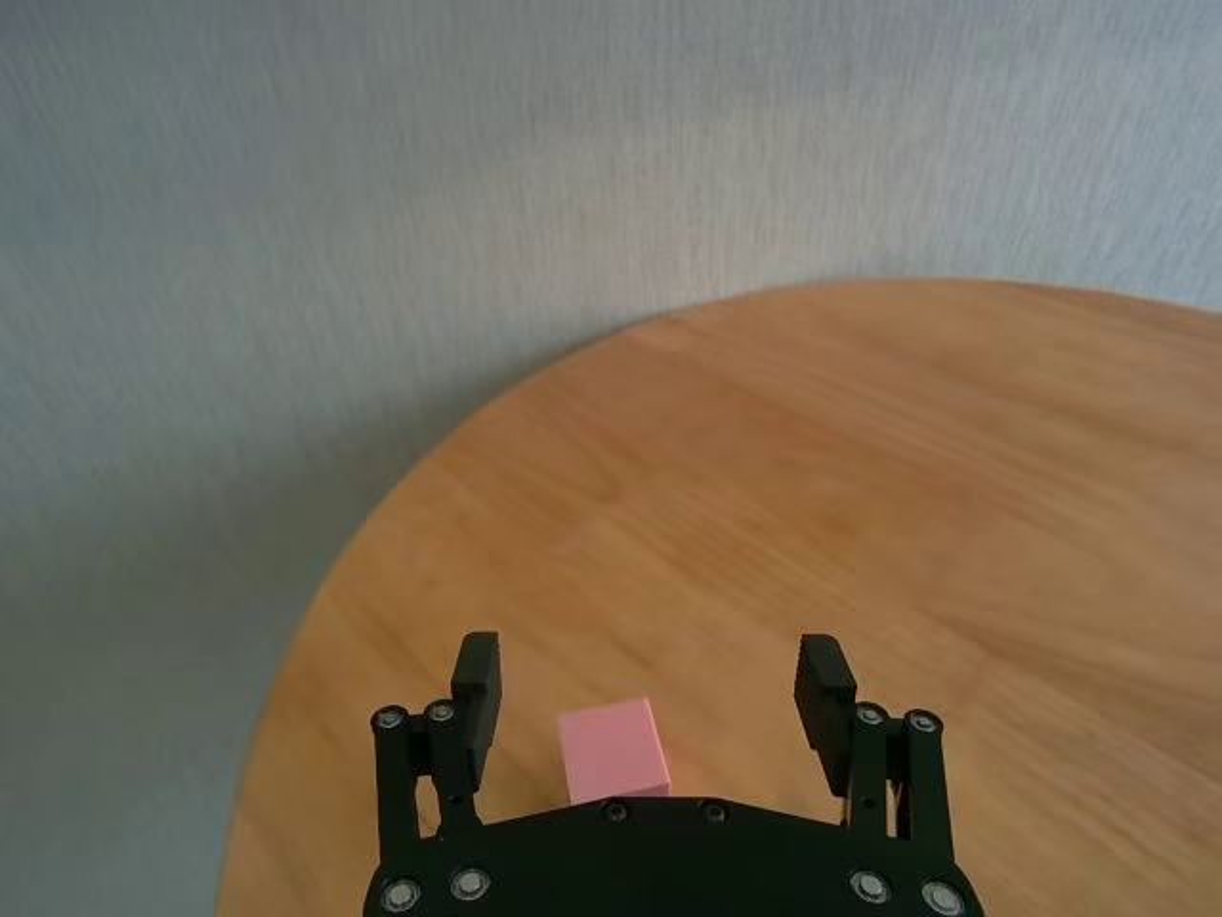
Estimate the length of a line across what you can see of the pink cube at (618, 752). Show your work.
True span ≈ 3.0 cm
Opposite edges: (564, 762), (662, 745)
Span in pixels = √((662 − 564)² + (762 − 745)²) = 99 px
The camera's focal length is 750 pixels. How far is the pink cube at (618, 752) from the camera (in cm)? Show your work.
Depth = focal length × true span ÷ span in pixels = 750 × 3.0 ÷ 99 = 22.7 cm
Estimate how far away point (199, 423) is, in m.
0.44
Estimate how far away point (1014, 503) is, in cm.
33.3
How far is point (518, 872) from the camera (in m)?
0.10
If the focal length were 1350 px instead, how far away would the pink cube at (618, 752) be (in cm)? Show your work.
Depth = focal length × true span ÷ span in pixels = 1350 × 3.0 ÷ 99 = 40.9 cm
